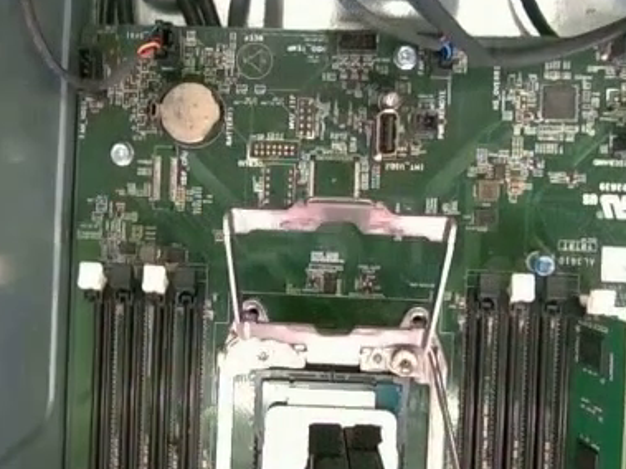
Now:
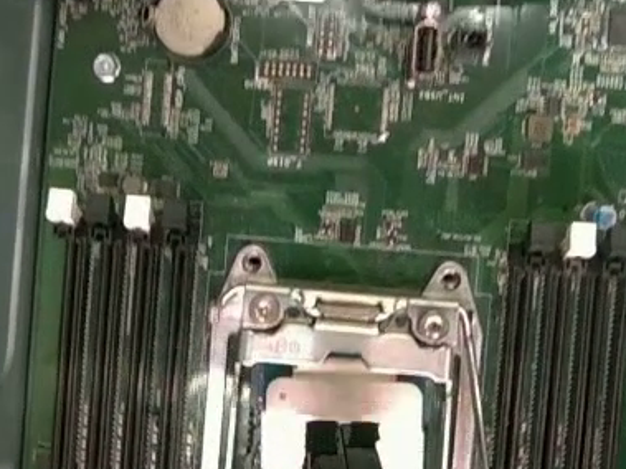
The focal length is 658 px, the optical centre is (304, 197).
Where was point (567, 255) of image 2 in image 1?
[511, 300]
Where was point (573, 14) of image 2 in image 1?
[513, 92]
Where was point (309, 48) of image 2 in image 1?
[291, 131]
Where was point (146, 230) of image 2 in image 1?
[161, 293]
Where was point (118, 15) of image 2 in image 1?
[129, 109]
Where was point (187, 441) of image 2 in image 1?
[202, 466]
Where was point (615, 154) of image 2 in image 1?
[553, 209]
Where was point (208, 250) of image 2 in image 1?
[214, 304]
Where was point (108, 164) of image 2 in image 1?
[126, 235]
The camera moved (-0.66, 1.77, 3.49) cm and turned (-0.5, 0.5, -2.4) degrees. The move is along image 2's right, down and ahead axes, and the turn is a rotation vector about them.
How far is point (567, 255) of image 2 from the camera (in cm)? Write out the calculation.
Same point in image 1: (511, 300)
Lens distortion: small
Without the rotation = (511, 300) rotated by (0.5, -0.5, 2.4) degrees = (500, 302)
Shift in x = 500 - 567 = -67 px
Pixels from centre = 500 - 304 = 196 px
Depth = (focal length × move right - pixels from centre × move ahead) / shift = (658 × (-0.66) - 196 × 3.49) / (-67) = (-434.28 - 684.04) / (-67) = -1118.32 / (-67) = 16.7 cm
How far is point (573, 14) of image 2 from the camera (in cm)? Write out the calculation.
Same point in image 1: (513, 92)
Lens distortion: small
Without the rotation = (513, 92) rotated by (0.5, -0.5, 2.4) degrees = (511, 95)
Shift in y = 95 - 14 = 81 px
Pixels from centre = 95 - 197 = -102 px
Depth = (focal length × move down - pixels from centre × move ahead) / shift = (658 × 1.77 - (-102) × 3.49) / 81 = (1164.66 - (-355.98)) / 81 = 1520.64 / 81 = 18.8 cm
